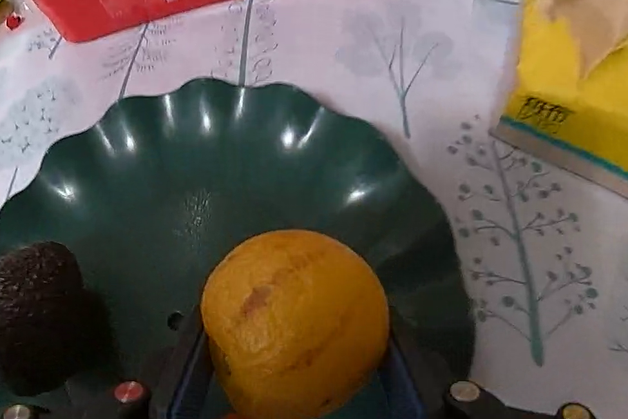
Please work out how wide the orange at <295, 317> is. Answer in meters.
Looks like 0.047 m.
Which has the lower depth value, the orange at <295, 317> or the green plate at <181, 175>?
The orange, it seems.
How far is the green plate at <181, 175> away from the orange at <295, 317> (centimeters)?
Around 12.5 cm.
